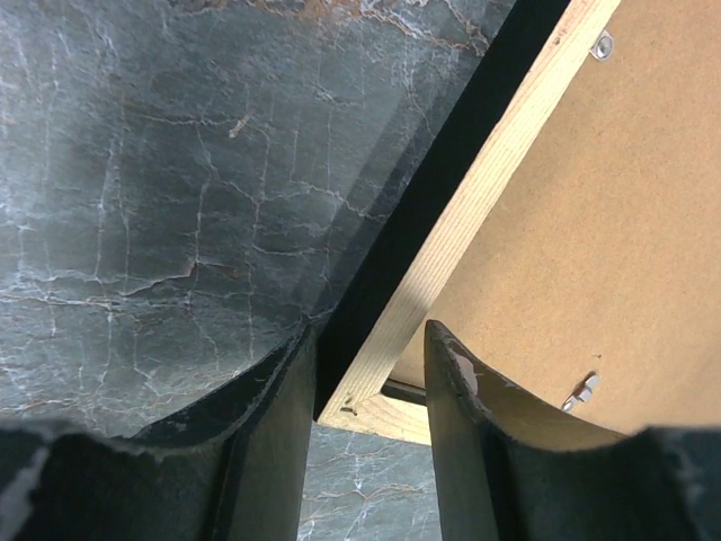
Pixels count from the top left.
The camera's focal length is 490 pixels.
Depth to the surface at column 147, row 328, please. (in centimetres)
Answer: 12.9 cm
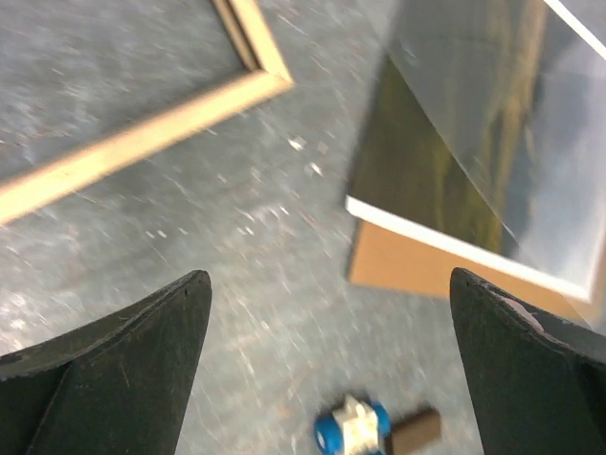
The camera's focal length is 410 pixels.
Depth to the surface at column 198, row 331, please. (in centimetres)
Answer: 13.7 cm
